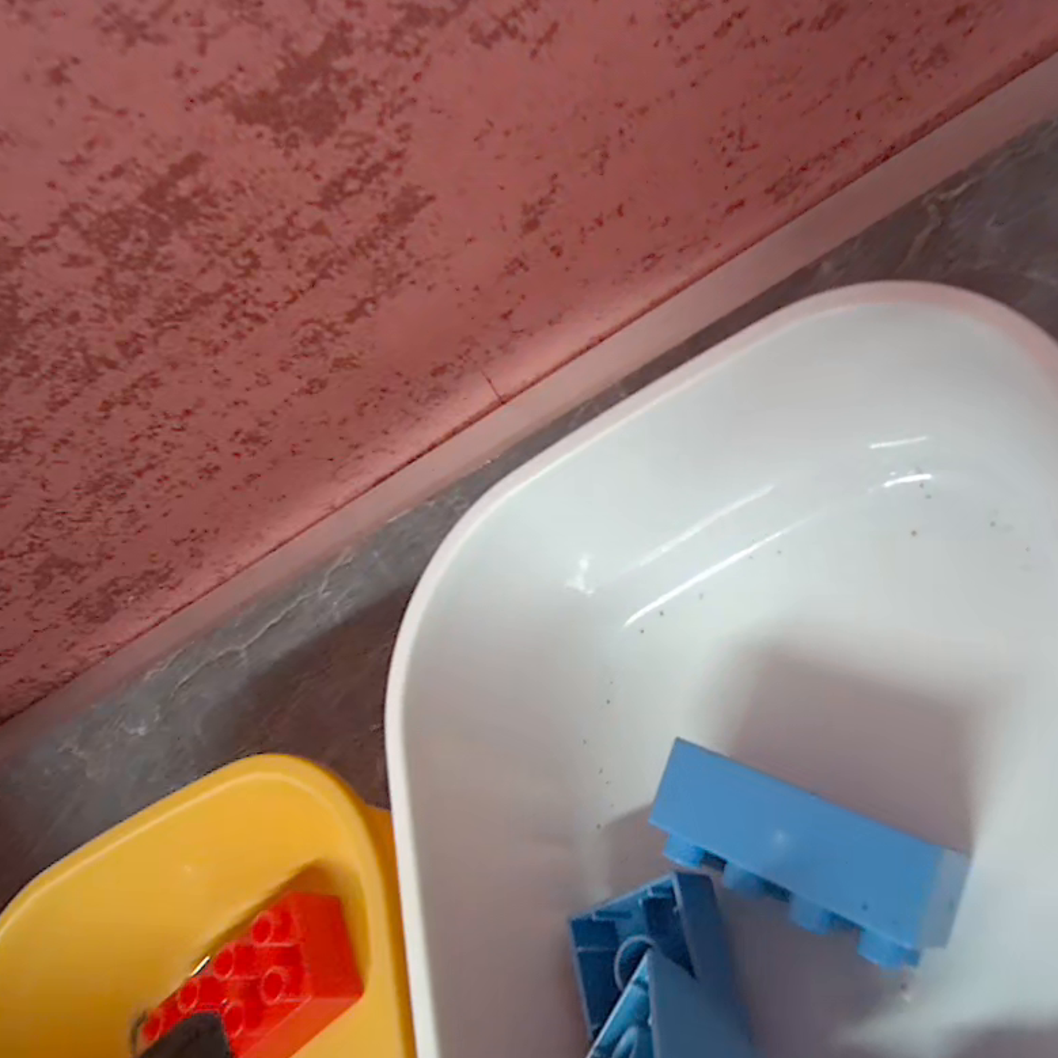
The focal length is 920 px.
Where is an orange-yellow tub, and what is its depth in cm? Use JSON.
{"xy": [124, 916], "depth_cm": 26.9}
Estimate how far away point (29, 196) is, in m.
0.237
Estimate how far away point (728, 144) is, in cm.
28.6
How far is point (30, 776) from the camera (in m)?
0.386
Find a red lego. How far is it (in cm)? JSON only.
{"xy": [277, 983], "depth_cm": 25.8}
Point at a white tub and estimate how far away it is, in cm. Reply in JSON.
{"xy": [848, 564], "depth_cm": 23.8}
